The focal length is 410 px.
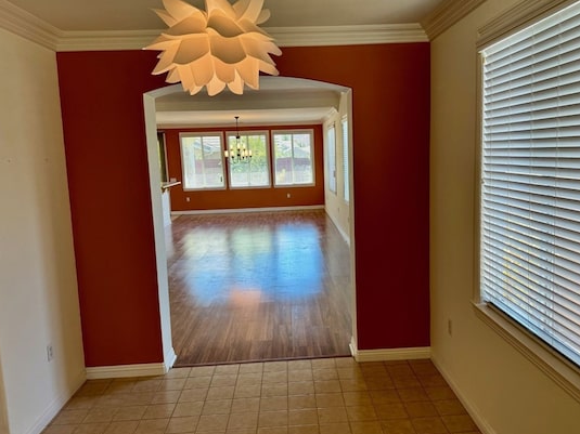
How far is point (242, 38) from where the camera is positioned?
1279 mm

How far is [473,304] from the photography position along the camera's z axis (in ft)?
7.47

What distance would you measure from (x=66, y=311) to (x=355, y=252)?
2016 mm

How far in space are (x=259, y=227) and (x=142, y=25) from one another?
6.42 m

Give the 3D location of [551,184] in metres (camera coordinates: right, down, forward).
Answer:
(1.02, -0.13, 1.53)

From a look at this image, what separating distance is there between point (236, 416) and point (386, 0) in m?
2.60

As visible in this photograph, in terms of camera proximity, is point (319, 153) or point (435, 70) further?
point (319, 153)

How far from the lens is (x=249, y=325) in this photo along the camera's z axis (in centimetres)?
384

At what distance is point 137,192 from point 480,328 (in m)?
2.38

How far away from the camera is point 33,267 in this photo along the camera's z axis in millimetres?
2473

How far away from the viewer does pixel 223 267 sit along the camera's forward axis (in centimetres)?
586

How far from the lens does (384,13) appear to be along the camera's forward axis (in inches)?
97.2

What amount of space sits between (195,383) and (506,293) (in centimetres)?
212

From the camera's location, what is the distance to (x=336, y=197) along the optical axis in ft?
27.7

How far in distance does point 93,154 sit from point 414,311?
8.42 feet

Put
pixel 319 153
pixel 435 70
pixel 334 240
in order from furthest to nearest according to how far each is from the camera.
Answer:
pixel 319 153
pixel 334 240
pixel 435 70

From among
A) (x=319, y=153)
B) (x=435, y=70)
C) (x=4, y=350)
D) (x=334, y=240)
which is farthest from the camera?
(x=319, y=153)

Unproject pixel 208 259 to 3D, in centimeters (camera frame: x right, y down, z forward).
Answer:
(-124, 65, 638)

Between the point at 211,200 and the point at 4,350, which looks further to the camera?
the point at 211,200

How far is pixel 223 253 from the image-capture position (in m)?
6.68

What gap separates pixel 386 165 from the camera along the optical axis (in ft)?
9.53

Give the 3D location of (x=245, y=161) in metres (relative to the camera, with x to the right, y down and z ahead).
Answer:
(-1.18, -1.49, 10.97)
